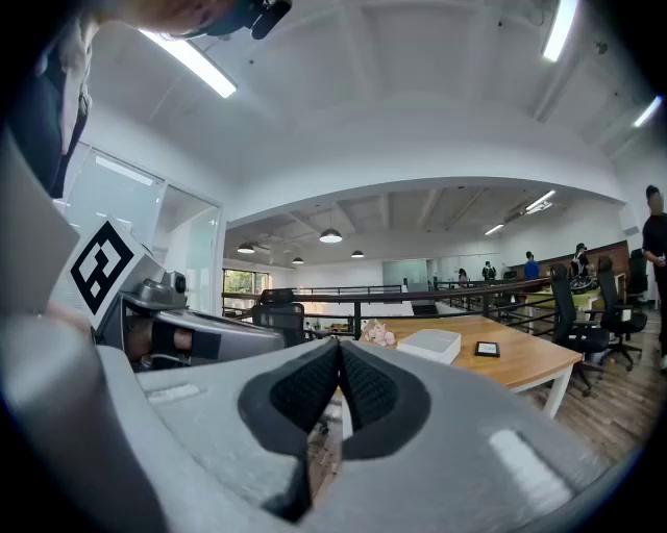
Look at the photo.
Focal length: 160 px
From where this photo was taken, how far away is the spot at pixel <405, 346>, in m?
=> 0.60m
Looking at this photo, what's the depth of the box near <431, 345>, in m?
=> 0.57m
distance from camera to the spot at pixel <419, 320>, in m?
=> 1.27m
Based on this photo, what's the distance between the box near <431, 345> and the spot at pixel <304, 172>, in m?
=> 2.35m
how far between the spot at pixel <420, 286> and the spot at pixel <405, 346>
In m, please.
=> 5.42m
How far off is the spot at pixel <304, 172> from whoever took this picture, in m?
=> 2.02m
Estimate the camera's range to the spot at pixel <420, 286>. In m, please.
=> 5.23m
